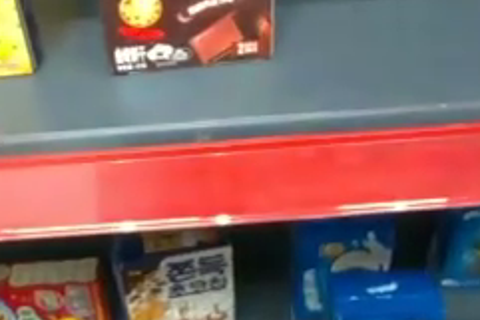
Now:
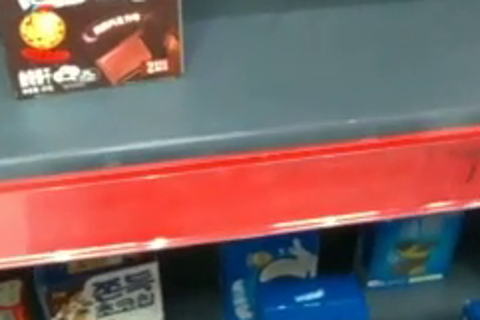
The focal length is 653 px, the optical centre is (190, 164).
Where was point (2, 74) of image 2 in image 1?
[100, 51]
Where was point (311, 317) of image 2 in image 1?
[383, 309]
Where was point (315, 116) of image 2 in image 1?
[404, 100]
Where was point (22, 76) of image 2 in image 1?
[118, 53]
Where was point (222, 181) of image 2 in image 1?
[308, 160]
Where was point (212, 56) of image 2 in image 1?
[302, 38]
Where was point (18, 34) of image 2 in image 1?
[117, 12]
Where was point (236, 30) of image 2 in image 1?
[324, 16]
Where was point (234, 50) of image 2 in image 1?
[322, 35]
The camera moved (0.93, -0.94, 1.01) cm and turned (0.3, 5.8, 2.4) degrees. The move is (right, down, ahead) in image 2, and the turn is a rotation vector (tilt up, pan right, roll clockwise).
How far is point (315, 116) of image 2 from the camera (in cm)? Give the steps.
Same point in image 1: (404, 100)
Lens distortion: small
With the camera's turn undone = (404, 100) rotated by (-0.3, -5.8, -2.4) degrees = (330, 98)
Parallax in y = 98 - 116 = -18 px
Pixels from centre = 98 - 164 = -66 px
Depth = (focal length · move down - pixels from centre · move ahead) / parallax = (653 · (-0.94) - (-66) · 1.01) / (-18) = (-613.82 - (-66.66)) / (-18) = -547.16 / (-18) = 30.4 cm
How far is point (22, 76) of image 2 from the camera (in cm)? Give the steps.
Same point in image 1: (118, 53)
Lens distortion: small
With the camera's turn undone = (118, 53) rotated by (-0.3, -5.8, -2.4) degrees = (46, 59)
Parallax in x = 46 - 22 = 24 px
Pixels from centre = 46 - 190 = -144 px
Depth = (focal length · move right - pixels from centre · move ahead) / parallax = (653 · 0.93 - (-144) · 1.01) / 24 = (607.29 - (-145.44)) / 24 = 752.73 / 24 = 31.4 cm
